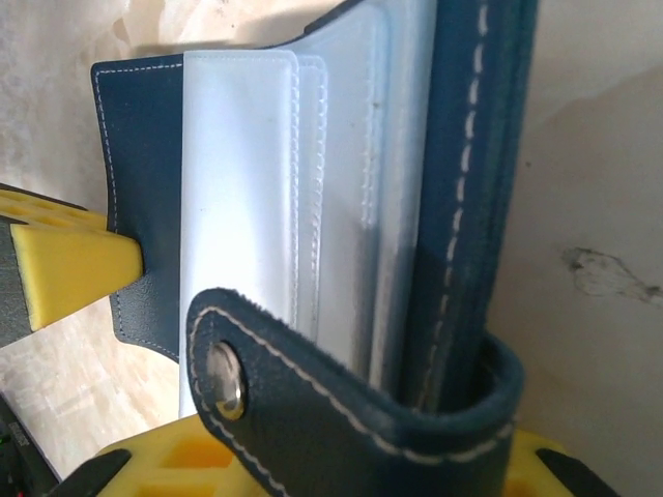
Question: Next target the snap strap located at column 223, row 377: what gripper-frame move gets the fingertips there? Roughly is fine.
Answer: left by 1 inch, up by 1 inch, back by 1 inch

